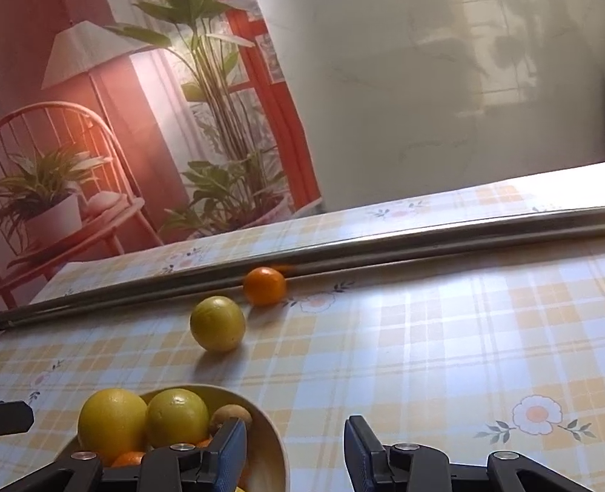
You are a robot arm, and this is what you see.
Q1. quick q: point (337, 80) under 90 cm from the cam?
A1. No.

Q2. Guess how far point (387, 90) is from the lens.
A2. 137 cm.

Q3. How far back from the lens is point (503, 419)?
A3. 23 cm.

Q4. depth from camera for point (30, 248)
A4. 94 cm.

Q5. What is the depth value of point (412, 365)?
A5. 30 cm.

